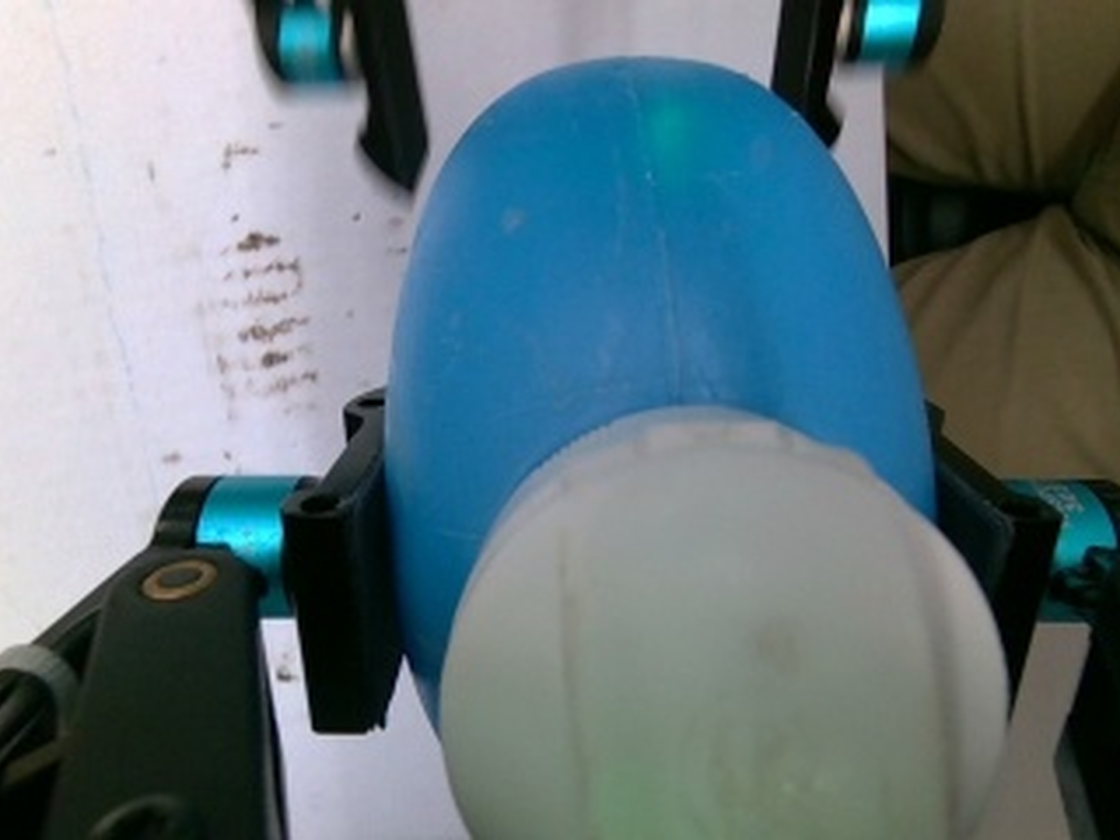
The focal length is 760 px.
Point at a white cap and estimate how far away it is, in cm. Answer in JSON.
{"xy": [722, 670], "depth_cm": 5.5}
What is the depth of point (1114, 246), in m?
0.41
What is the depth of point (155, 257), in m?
0.29
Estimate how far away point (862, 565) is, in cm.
5.8
